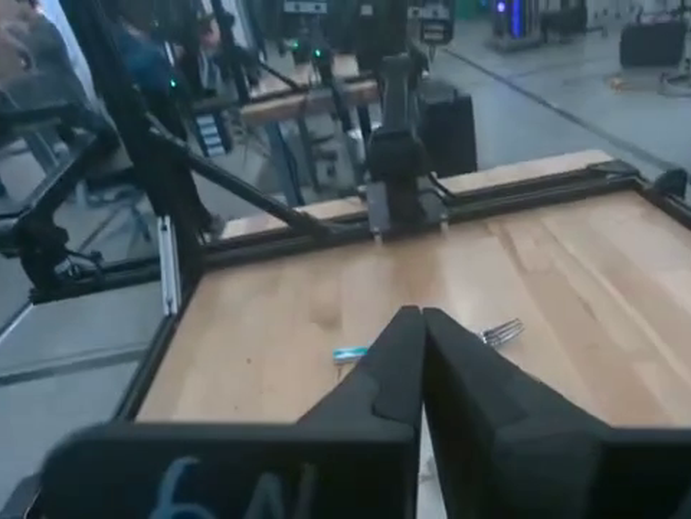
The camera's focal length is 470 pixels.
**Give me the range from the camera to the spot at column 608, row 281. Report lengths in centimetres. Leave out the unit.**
54.4

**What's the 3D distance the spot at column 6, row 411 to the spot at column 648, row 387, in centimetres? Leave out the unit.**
203.3

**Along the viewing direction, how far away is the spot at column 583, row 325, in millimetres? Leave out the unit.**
494

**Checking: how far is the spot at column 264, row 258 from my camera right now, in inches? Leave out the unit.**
30.1

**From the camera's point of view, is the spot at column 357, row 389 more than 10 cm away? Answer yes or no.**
no

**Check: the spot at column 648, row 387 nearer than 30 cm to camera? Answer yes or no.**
no

